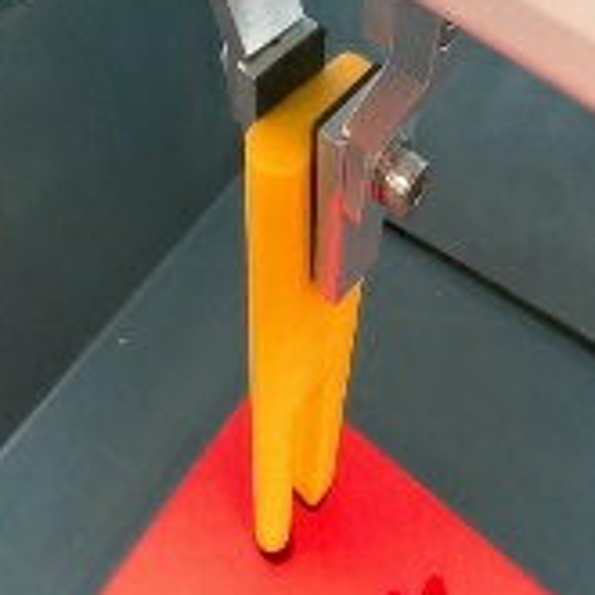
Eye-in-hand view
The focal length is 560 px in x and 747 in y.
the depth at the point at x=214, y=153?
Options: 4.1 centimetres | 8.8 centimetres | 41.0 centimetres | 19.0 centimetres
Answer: 41.0 centimetres
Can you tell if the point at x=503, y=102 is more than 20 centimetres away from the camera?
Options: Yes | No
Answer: Yes
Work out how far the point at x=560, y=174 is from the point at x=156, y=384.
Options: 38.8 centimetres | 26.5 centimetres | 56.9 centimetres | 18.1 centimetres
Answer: 26.5 centimetres
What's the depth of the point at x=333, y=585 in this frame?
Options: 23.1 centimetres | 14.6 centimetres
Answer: 23.1 centimetres
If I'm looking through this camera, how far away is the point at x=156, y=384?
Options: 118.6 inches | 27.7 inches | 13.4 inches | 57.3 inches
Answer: 13.4 inches
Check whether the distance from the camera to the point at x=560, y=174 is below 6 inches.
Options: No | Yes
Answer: No
